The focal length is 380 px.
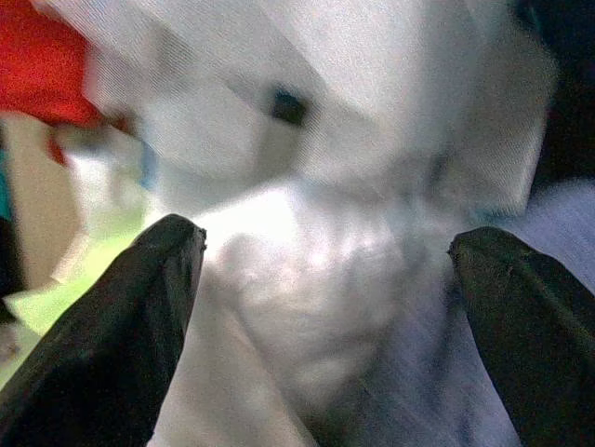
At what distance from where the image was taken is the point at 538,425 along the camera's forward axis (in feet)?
0.224

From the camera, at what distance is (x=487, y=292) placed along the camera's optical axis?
82mm

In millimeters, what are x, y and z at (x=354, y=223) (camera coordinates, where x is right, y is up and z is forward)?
(22, -1, 136)

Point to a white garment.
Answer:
(316, 278)

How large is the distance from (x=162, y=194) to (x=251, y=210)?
7.4 cm

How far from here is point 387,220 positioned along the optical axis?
0.142 metres

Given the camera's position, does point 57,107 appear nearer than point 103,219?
Yes

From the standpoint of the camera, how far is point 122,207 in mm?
210

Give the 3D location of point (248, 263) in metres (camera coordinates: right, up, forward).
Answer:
(-0.015, -0.015, 0.128)

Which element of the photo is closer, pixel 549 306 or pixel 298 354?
pixel 549 306

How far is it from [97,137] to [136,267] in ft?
0.428

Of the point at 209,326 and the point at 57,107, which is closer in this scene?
the point at 209,326

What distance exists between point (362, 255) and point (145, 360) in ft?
0.304

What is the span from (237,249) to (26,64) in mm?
97

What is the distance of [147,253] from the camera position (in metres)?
0.073

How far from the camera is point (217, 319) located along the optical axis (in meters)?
0.122

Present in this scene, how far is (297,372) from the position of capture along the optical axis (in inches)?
5.57

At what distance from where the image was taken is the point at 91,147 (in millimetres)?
178
